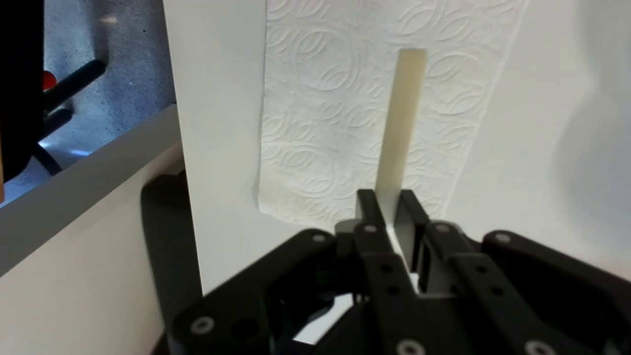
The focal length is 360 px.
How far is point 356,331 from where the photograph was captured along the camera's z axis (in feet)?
0.28

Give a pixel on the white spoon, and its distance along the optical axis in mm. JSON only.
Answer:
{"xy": [402, 127], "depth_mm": 150}

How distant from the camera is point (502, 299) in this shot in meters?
0.09

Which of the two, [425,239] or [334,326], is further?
[425,239]

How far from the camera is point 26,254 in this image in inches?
20.07

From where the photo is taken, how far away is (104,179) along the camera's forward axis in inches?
27.10

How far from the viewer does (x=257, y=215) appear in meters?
0.39

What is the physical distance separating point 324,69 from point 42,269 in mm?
534

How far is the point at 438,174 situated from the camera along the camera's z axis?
1.028 feet

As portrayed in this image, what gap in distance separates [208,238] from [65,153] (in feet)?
4.13

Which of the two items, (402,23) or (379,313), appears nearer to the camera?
(379,313)

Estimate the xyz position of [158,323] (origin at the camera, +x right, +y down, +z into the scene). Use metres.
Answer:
(-0.449, 0.404, 1.016)

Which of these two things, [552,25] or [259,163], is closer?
[552,25]

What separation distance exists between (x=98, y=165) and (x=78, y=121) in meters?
0.70

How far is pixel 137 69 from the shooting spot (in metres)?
1.11

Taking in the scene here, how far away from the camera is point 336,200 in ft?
1.15

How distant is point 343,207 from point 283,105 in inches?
4.49

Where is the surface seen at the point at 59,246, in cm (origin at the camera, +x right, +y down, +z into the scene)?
(-40.0, 10.4, 56.0)
